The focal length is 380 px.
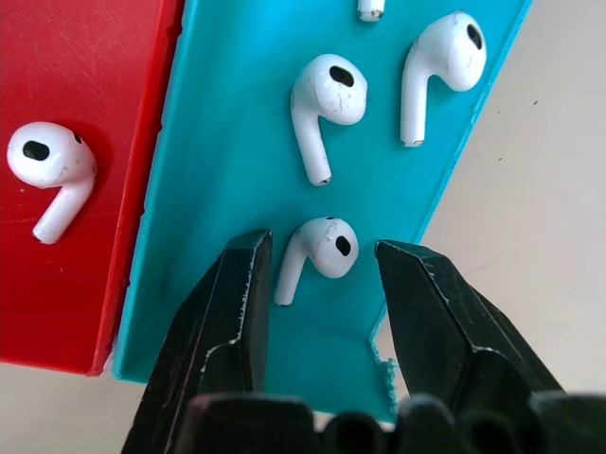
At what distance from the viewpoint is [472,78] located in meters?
0.09

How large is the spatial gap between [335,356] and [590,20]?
0.11m

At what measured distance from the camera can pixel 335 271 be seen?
0.10 m

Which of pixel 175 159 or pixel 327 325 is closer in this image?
pixel 175 159

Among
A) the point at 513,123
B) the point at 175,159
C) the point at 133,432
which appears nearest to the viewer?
the point at 133,432

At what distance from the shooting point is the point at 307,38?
88mm

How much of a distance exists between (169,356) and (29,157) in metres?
0.06

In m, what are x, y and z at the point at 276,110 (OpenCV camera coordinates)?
(-0.006, -0.029, 0.092)

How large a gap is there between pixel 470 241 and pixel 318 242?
47mm

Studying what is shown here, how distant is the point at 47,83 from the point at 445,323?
0.323 feet

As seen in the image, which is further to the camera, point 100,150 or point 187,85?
point 100,150

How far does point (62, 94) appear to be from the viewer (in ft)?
0.28

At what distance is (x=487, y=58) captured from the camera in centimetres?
9.3

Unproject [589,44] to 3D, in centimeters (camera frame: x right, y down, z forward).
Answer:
(7.4, -4.6, 9.5)

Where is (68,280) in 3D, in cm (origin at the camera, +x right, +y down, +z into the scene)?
(-6.2, 1.5, 10.0)

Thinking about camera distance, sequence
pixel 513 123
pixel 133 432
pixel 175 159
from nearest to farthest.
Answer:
pixel 133 432 → pixel 175 159 → pixel 513 123

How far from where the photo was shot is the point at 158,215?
0.237 feet

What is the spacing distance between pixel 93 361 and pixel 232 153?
0.188ft

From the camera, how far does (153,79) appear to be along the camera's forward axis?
66 millimetres

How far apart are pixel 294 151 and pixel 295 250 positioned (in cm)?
2.6

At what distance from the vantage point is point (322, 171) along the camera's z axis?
9.4 cm

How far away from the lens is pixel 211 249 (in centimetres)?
10.1

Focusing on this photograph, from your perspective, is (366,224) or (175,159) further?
(366,224)
